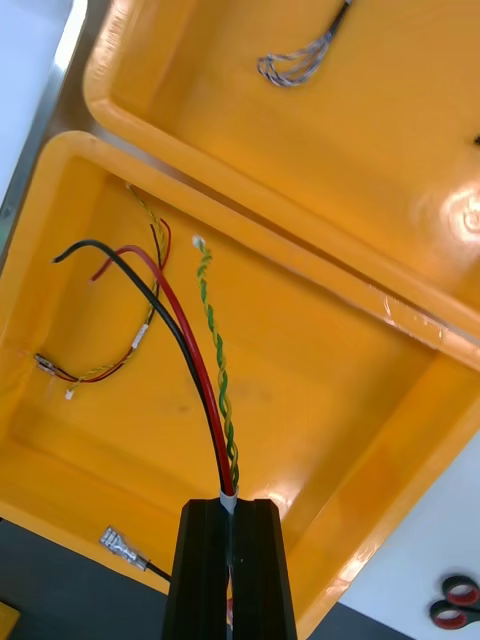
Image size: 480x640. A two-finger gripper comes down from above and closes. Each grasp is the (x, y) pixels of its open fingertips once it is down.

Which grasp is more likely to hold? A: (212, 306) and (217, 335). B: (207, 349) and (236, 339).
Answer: B

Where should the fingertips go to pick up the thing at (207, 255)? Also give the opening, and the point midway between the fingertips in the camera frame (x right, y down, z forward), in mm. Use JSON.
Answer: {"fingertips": [[190, 302], [224, 298]], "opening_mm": 28, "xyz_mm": [-19, -15, 322]}

